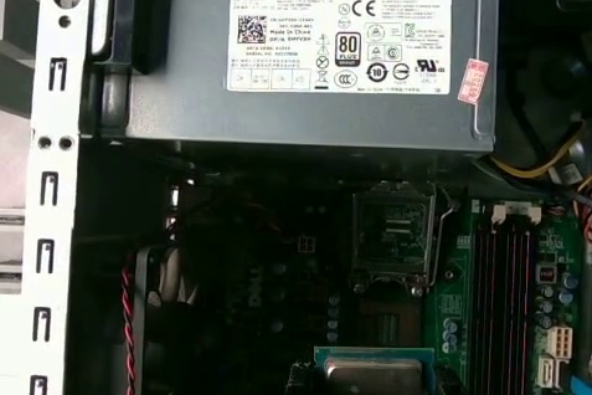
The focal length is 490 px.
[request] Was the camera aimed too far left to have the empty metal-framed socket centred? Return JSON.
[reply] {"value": "yes"}
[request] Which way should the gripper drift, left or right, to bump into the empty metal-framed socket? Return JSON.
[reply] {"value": "right"}
